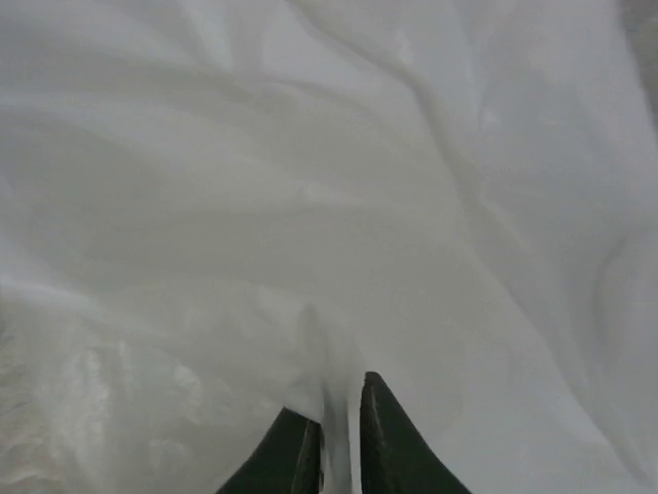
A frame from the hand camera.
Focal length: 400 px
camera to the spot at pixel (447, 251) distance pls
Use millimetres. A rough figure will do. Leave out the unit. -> 233
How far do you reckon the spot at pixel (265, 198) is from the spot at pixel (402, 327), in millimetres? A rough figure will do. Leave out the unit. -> 105
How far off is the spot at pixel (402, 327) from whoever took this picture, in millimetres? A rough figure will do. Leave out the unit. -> 223
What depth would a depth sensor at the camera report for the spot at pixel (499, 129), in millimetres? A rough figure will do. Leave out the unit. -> 245
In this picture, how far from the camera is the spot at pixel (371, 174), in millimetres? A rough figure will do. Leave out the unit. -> 236
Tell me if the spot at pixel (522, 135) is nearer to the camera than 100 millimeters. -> nope
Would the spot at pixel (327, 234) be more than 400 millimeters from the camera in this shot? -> nope
